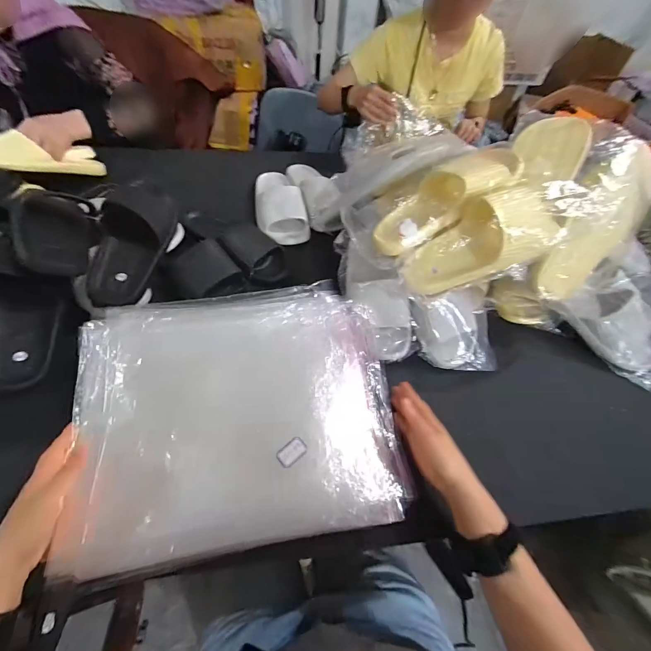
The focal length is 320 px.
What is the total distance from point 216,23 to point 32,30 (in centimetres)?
146.8

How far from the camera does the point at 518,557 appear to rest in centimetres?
34.9

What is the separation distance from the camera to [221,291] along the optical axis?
59.6 cm

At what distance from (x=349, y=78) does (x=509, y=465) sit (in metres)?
1.219

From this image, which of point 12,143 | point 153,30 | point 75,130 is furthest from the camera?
point 153,30

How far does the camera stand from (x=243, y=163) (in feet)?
4.795

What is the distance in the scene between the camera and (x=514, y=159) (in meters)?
0.504

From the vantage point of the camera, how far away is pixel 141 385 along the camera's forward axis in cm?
44.6

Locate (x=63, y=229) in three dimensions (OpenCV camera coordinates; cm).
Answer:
(-44.3, -16.3, 54.2)

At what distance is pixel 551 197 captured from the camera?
45.3 cm

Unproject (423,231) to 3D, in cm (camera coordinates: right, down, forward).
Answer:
(15.5, -14.9, 50.9)

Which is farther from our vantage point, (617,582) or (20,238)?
(617,582)

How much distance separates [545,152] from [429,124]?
0.392 m

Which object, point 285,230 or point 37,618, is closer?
point 37,618

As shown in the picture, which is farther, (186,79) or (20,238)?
(186,79)

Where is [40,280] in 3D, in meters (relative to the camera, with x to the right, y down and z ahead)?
(-0.430, -0.068, 0.483)

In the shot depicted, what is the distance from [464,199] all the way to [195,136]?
48.93 inches

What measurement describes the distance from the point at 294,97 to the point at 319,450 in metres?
1.368

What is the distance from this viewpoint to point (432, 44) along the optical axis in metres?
0.920

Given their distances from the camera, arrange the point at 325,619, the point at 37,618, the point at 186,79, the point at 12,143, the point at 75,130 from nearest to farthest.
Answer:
1. the point at 37,618
2. the point at 325,619
3. the point at 12,143
4. the point at 75,130
5. the point at 186,79

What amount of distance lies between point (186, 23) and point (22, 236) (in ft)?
6.784

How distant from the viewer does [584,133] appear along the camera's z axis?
0.521 meters

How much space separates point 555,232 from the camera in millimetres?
443
